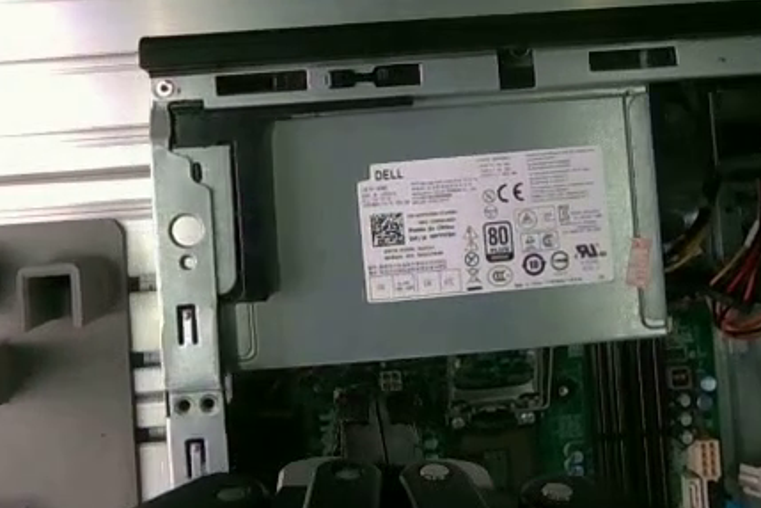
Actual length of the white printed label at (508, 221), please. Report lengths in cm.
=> 7.6 cm.
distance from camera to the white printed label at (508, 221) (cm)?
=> 21.7 cm.
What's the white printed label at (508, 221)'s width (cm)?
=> 4.1 cm.
